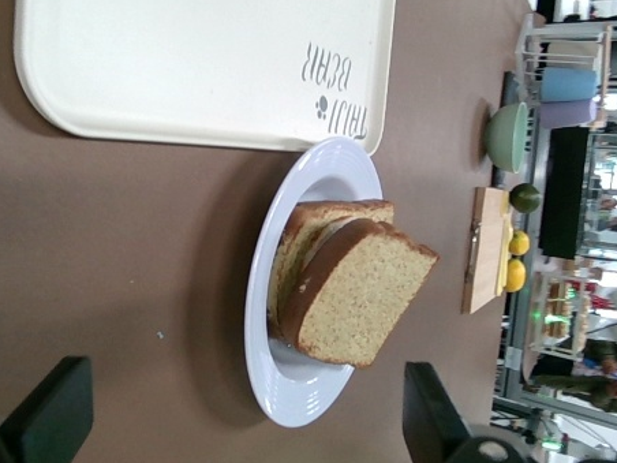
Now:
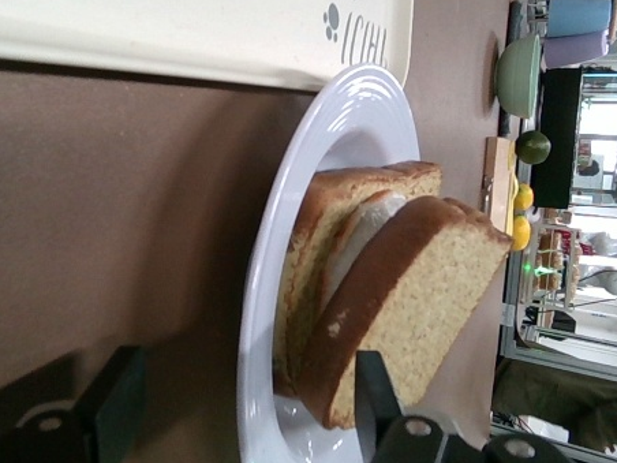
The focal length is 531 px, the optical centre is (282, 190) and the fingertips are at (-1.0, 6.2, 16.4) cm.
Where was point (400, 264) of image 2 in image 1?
[341, 253]
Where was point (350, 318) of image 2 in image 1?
[311, 282]
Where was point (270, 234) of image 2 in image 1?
[268, 231]
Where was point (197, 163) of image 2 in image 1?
[230, 195]
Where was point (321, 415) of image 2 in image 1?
[293, 341]
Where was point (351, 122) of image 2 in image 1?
[325, 171]
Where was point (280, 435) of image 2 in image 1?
[270, 353]
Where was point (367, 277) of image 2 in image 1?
[323, 260]
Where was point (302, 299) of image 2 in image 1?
[288, 275]
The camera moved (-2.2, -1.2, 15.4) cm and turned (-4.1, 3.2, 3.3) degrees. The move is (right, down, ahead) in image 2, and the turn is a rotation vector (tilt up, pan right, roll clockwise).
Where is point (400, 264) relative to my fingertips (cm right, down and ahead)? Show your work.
Match in image 1: (341, 253)
Lens distortion: small
With the camera's turn undone = (341, 253) rotated by (4.1, -3.2, -3.3) degrees = (313, 212)
Shift in x = 313 - 400 = -87 px
Pixels from centre = 313 - 282 = 31 px
Depth = (focal length * move right - pixels from centre * move ahead) / shift = (531 * (-2.2) - 31 * 15.4) / (-87) = (-1168.2 - 477.4) / (-87) = -1645.6 / (-87) = 18.9 cm
Right of the camera = (x - centre x) * depth / focal length = (400 - 282) * 18.9 / 531 = 4.2 cm
Down from the camera = (y - centre y) * depth / focal length = (264 - 190) * 18.9 / 531 = 2.6 cm
Offset = (right, down, depth) - fingertips = (4.2, 2.6, 18.9) - (-1.0, 6.2, 16.4) = (5.2, -3.6, 2.5) cm
Would closing now pinch that exact spot? no
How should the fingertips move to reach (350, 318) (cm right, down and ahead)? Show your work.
Match in image 1: (311, 282)
Lens distortion: small
With the camera's turn undone = (311, 282) rotated by (4.1, -3.2, -3.3) degrees = (285, 242)
Shift in y = 242 - 318 = -76 px
Pixels from centre = 242 - 190 = 52 px
Depth = (focal length * move down - pixels from centre * move ahead) / shift = (531 * (-1.2) - 52 * 15.4) / (-76) = (-637.2 - 800.8) / (-76) = -1438 / (-76) = 18.9 cm
Right of the camera = (x - centre x) * depth / focal length = (350 - 282) * 18.9 / 531 = 2.4 cm
Down from the camera = (y - centre y) * depth / focal length = (318 - 190) * 18.9 / 531 = 4.6 cm
Offset = (right, down, depth) - fingertips = (2.4, 4.6, 18.9) - (-1.0, 6.2, 16.4) = (3.4, -1.6, 2.5) cm
Would closing now pinch that exact spot? no
